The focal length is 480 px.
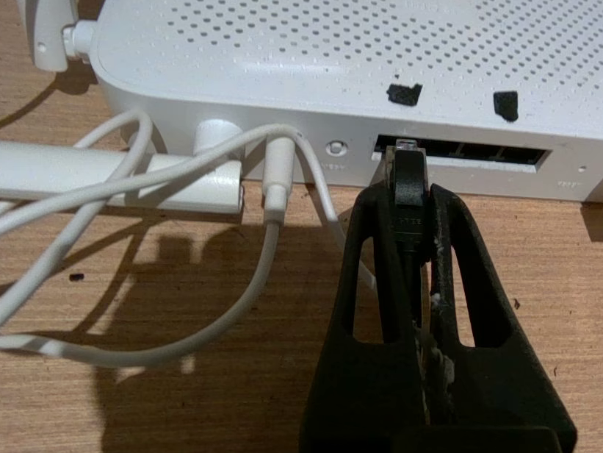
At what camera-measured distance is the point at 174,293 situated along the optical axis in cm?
13.7

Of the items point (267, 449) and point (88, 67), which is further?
point (88, 67)

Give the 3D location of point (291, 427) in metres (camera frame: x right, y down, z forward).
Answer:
(-0.002, 0.051, 0.121)

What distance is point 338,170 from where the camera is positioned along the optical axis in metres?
0.153

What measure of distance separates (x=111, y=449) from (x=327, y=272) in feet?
0.228

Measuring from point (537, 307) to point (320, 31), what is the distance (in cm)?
11.1

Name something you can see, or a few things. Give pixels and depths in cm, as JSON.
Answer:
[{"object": "router", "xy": [403, 39], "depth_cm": 14.6}]

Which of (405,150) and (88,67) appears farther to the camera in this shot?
(88,67)

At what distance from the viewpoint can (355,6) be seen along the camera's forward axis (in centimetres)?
15.2

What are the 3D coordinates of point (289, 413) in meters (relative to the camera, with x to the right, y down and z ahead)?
(-0.003, 0.048, 0.123)

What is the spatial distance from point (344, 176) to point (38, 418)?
0.338 ft

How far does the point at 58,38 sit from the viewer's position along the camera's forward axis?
15.0cm

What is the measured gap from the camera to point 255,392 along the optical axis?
0.410 ft

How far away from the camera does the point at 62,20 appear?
0.147 m

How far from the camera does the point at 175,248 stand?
14.5 cm

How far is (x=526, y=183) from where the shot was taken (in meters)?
0.156

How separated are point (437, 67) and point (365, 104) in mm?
29
